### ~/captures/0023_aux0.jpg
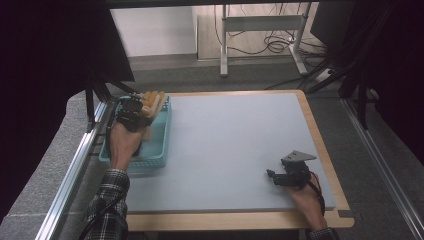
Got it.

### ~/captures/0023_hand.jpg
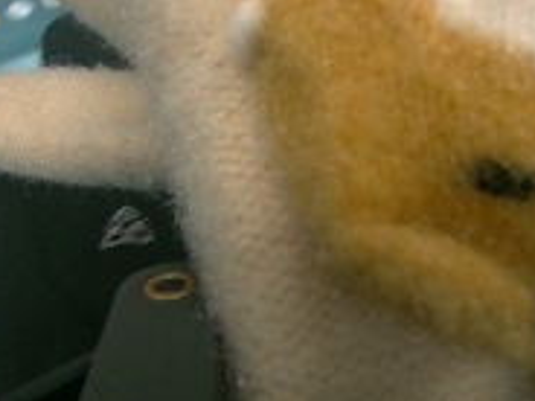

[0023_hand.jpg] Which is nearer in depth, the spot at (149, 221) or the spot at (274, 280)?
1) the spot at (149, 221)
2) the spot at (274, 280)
2
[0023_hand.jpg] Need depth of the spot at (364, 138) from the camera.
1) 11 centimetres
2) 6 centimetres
2
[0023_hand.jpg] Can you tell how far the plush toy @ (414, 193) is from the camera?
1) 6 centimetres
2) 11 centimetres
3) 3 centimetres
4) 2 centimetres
1
